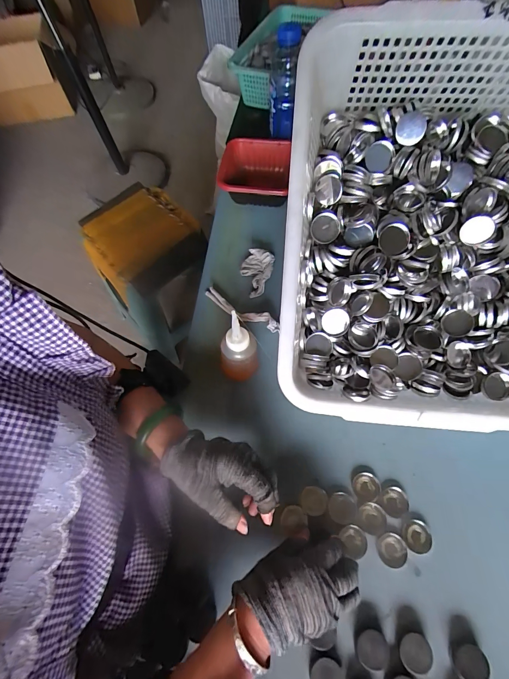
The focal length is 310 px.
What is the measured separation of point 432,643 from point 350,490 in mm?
162

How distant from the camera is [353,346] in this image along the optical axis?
389mm

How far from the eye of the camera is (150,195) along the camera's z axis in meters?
0.961

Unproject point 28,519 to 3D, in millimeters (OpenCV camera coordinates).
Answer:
(-149, 119, 207)

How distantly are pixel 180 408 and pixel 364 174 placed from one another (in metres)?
0.380

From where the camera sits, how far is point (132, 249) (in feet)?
2.835

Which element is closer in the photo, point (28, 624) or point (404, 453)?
point (28, 624)

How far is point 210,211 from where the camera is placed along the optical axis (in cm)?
158.4

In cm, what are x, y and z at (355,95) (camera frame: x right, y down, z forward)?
(12.8, -31.0, 39.8)

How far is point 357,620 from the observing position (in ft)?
1.123

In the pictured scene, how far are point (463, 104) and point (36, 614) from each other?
2.123ft

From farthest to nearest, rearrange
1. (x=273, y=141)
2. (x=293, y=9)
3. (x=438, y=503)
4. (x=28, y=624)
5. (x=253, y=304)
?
(x=293, y=9) > (x=273, y=141) > (x=253, y=304) > (x=438, y=503) > (x=28, y=624)

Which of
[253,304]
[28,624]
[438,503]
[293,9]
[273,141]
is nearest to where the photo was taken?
[28,624]

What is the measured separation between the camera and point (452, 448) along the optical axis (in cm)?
41.5

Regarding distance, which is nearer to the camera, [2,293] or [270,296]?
[2,293]

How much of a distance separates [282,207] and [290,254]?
31.6 centimetres

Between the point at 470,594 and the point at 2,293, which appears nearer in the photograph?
the point at 2,293

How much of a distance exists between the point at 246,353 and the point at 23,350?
0.245 m

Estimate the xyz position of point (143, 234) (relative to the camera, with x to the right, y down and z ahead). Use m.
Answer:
(-0.318, -0.301, 0.898)

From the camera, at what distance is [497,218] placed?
0.359m

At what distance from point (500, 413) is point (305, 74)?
1.479 ft

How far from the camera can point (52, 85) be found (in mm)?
1911

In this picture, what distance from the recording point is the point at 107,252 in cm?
87.2
